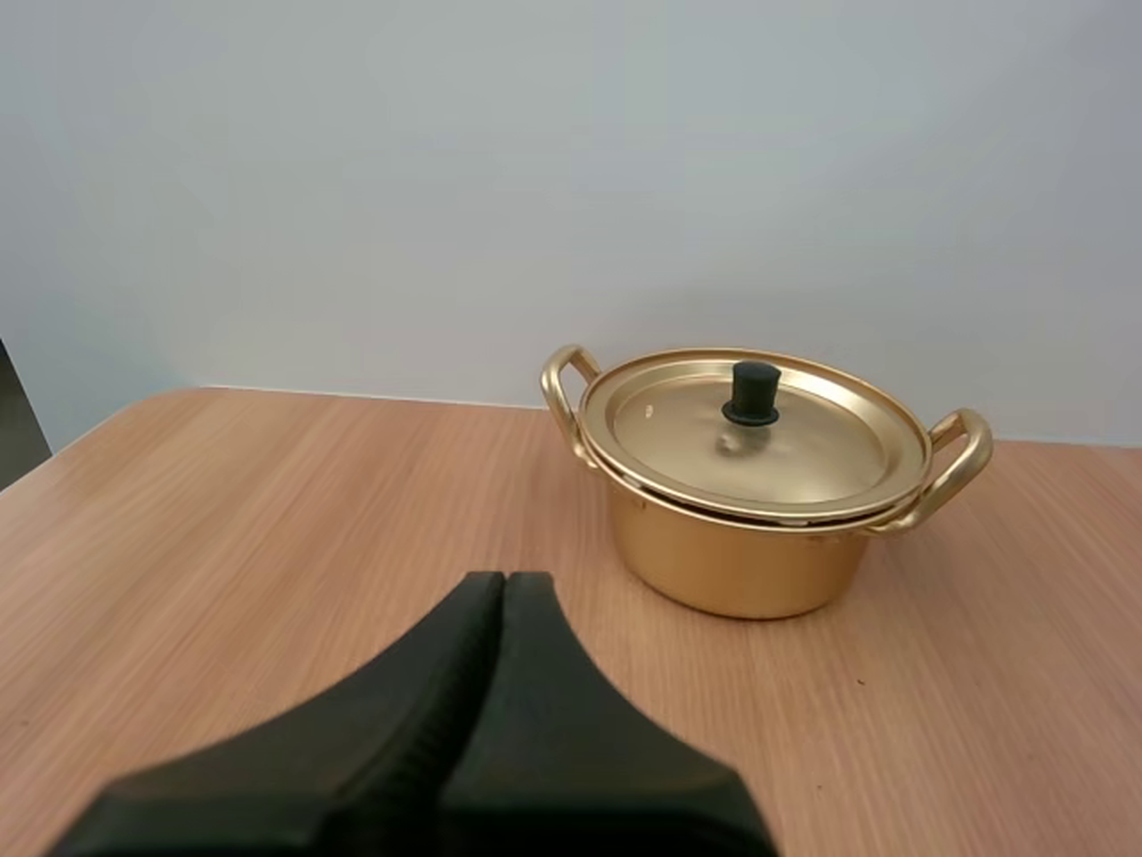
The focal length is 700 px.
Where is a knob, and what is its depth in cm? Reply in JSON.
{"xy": [755, 379], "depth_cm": 32.3}
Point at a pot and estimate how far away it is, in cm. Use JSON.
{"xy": [755, 468], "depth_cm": 30.2}
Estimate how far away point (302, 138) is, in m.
0.425
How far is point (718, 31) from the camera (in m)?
0.377
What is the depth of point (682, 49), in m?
0.383
